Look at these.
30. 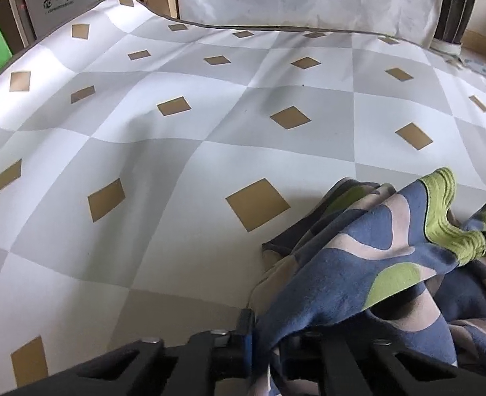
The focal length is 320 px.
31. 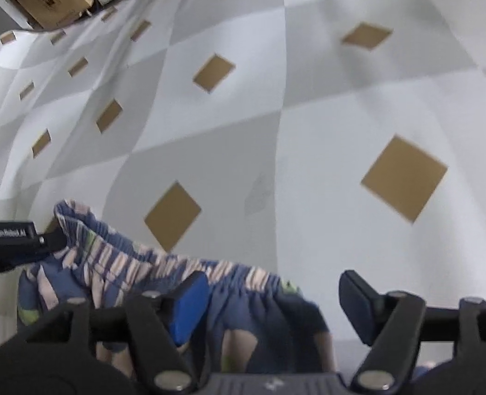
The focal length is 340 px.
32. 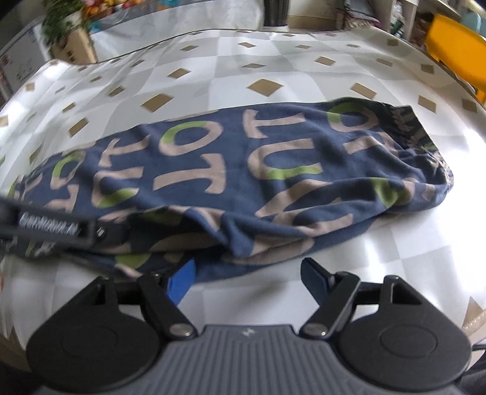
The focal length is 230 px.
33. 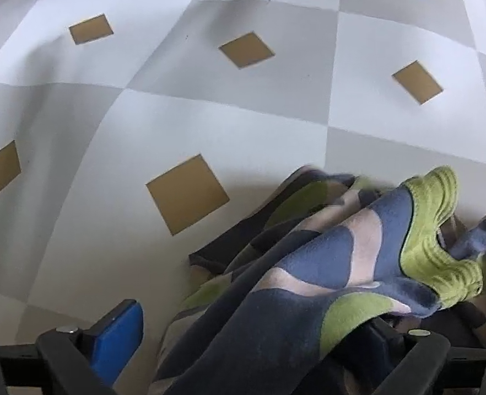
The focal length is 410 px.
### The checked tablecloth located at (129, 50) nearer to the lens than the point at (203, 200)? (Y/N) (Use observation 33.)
N

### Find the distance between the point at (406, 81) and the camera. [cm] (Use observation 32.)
37.7 cm

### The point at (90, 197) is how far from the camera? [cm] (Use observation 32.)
22.0 cm

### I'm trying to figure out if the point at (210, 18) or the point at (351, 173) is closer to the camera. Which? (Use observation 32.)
The point at (351, 173)

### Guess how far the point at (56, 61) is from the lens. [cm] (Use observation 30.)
51.6 cm

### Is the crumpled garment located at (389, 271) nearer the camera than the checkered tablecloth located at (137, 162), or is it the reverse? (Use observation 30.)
The crumpled garment

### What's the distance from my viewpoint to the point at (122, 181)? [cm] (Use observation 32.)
22.7 cm

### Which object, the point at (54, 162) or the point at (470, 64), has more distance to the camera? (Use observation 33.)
The point at (470, 64)

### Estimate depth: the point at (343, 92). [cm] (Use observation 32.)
31.5 cm

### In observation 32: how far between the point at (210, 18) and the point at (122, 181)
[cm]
155.8 cm

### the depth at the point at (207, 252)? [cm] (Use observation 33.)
24.1 cm

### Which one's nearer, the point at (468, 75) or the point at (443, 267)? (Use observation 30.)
The point at (443, 267)

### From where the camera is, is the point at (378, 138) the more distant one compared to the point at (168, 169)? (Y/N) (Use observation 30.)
Y

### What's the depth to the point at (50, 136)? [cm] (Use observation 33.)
30.0 cm

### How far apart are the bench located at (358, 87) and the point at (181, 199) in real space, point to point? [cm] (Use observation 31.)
17.0 cm

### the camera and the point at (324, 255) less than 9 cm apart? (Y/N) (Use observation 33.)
N

